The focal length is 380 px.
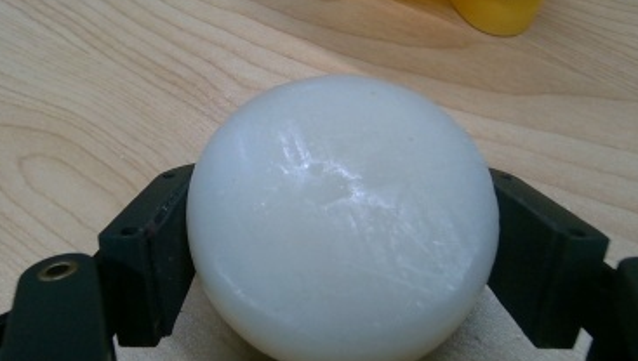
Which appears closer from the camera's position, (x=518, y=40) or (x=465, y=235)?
(x=465, y=235)

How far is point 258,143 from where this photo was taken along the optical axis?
76mm

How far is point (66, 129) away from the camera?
124mm

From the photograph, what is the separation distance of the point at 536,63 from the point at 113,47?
0.158 meters

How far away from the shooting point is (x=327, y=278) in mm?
66

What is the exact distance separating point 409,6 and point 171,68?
0.316 ft

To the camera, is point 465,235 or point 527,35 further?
point 527,35

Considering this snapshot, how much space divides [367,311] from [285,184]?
1.05 inches

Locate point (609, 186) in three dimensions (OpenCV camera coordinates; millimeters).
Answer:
(87, 2, 118)

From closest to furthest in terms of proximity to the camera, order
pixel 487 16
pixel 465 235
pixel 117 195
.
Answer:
pixel 465 235 < pixel 117 195 < pixel 487 16

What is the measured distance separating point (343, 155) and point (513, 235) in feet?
0.130

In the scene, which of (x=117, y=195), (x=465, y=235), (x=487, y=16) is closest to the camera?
(x=465, y=235)

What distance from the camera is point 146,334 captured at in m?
0.067

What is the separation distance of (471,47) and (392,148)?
9.0 cm

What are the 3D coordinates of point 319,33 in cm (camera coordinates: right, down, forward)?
(0.0, -5.7, 14.4)

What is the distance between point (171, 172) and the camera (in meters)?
0.088

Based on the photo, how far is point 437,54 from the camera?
0.140 m

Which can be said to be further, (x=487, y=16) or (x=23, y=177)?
(x=487, y=16)

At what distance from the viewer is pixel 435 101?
5.14 inches

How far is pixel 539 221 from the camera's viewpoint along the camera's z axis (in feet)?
0.241

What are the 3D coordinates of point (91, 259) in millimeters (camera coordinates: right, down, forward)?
(-39, 14, 63)

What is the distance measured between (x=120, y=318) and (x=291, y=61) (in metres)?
0.102

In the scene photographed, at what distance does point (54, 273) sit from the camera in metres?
0.062
